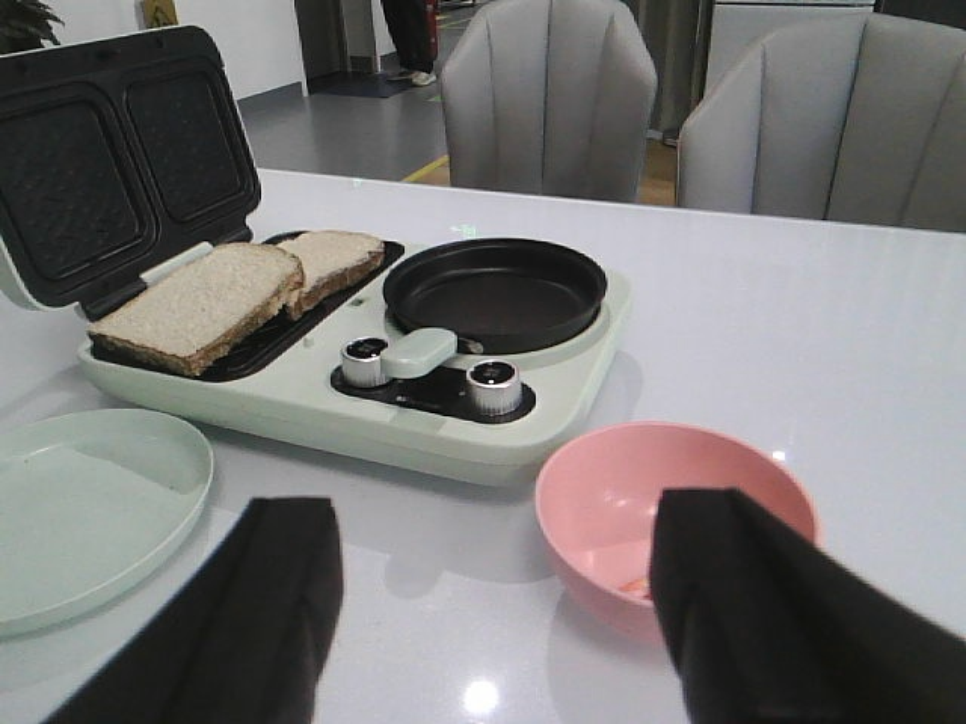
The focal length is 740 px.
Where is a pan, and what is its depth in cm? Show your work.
Location: (510, 294)
Edge pixels: (384, 296), (602, 296)
Size in pixels = 602 - 384 = 218 px
Physical size ≈ 15.7 cm
Depth = focal length · physical size / size in pixels = 740 · 15.7 / 218 = 53.3 cm
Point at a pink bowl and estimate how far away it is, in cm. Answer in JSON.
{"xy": [601, 483], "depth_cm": 40.7}
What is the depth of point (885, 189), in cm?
118.2
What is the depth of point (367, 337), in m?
0.515
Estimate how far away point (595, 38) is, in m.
1.696
